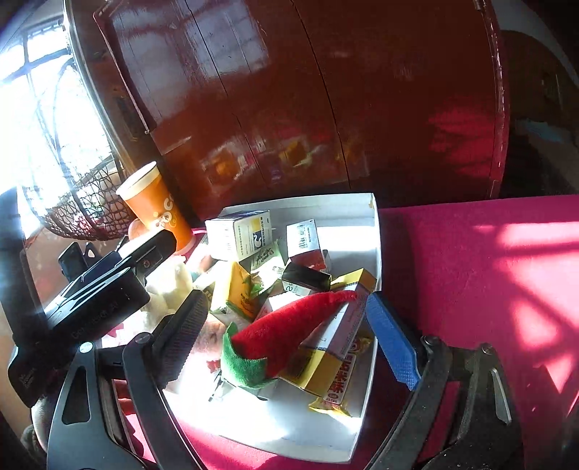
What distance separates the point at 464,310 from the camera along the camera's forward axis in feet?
0.55

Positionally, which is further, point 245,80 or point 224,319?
point 245,80

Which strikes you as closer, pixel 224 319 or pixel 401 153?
pixel 224 319

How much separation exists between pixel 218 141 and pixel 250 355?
0.936ft

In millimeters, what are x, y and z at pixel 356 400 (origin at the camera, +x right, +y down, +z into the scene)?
(58, 138, 143)

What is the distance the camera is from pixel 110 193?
0.62 metres

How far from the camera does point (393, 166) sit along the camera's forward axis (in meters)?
0.27

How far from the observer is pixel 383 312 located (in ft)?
0.30

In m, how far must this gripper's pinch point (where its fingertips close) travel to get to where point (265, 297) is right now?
0.11

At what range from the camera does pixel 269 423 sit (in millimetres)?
154

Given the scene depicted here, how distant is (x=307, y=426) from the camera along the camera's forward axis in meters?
0.14

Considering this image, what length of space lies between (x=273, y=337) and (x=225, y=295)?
7.5 centimetres

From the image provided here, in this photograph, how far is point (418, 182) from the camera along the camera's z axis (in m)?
0.27

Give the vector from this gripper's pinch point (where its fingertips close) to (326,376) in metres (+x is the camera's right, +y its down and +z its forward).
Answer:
(0.029, 0.069, 0.012)

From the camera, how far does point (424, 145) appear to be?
23.2 centimetres

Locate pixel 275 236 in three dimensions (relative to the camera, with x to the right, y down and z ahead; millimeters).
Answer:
(-17, 0, 344)

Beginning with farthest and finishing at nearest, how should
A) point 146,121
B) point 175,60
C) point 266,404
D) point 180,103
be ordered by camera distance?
point 146,121, point 180,103, point 175,60, point 266,404

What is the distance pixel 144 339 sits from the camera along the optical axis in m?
0.07

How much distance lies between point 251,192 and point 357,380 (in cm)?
30.3

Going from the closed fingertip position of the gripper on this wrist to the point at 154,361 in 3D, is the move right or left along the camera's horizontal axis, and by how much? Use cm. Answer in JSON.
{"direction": "left", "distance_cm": 5.0}

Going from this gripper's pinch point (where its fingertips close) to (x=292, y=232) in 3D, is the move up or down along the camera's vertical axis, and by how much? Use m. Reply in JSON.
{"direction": "up", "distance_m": 0.040}

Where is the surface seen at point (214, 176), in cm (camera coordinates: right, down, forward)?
(-11.9, -9.8, 34.7)

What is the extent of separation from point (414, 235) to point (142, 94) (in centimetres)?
46.4

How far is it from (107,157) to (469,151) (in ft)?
3.07

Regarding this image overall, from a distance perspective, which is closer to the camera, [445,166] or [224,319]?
[224,319]

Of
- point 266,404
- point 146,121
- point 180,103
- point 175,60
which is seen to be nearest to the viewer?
point 266,404

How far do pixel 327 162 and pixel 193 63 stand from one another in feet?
0.78
